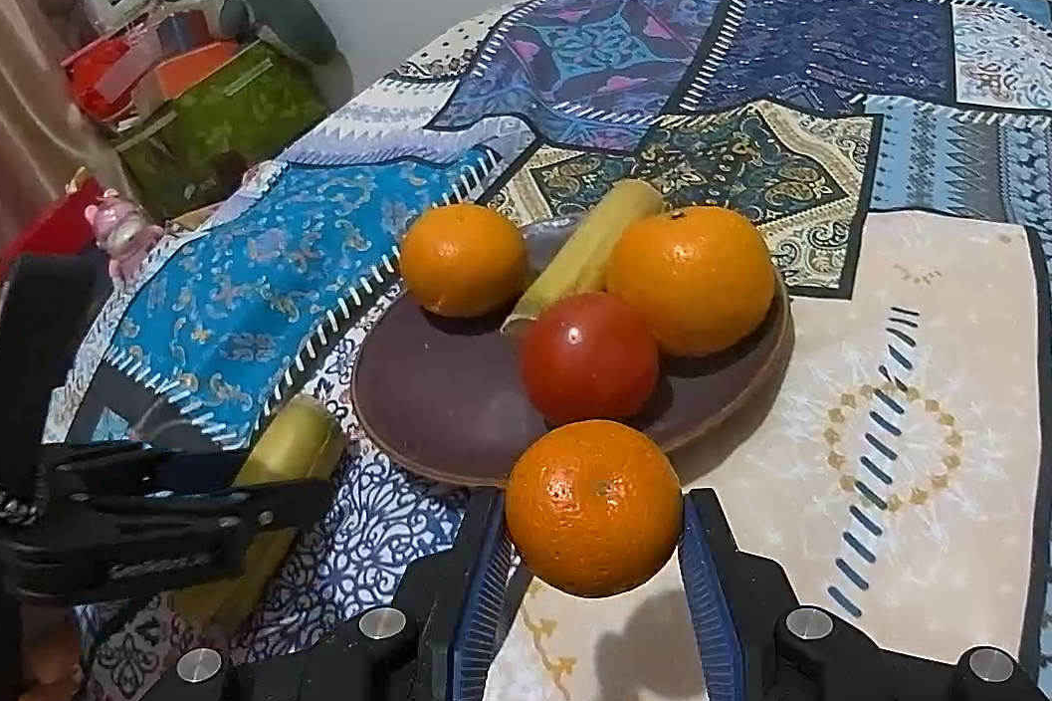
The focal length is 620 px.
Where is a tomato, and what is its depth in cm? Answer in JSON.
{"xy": [592, 361], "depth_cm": 20.3}
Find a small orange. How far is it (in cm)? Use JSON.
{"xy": [465, 258], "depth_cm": 27.8}
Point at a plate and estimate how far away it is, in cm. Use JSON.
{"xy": [437, 388], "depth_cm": 27.0}
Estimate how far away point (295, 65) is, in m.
1.39
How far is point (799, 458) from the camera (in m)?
0.21
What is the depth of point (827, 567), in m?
0.18
